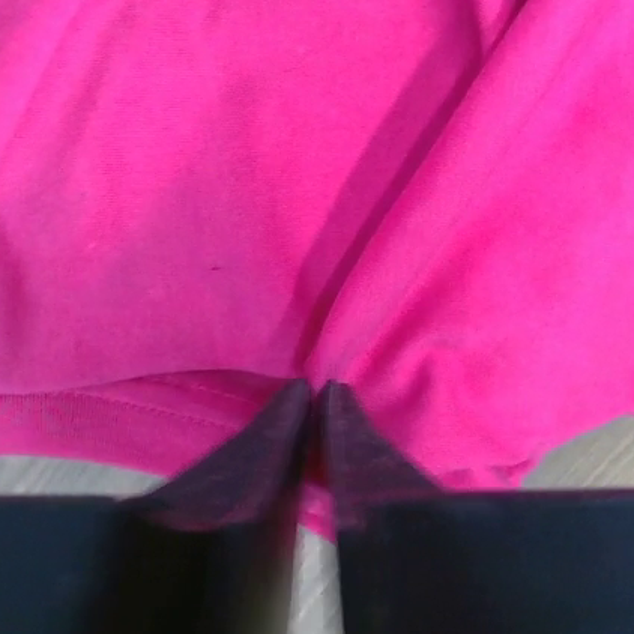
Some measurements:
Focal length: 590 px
Relative to my fingers, the soft magenta shirt @ [493, 194] is on my right.
The soft magenta shirt @ [493, 194] lies ahead of the gripper tips, along the gripper axis, by 39 mm.
